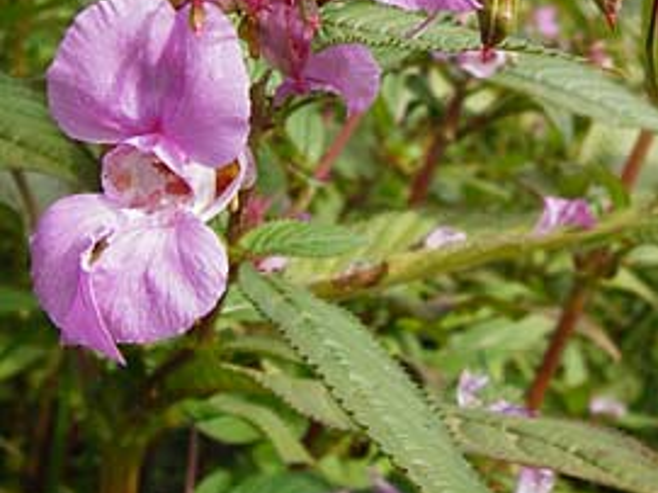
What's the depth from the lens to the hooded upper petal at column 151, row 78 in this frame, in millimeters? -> Approx. 226 mm
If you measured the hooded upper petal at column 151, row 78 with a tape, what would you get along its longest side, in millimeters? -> Approx. 21 mm
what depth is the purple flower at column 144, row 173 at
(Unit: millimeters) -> Approx. 236 mm
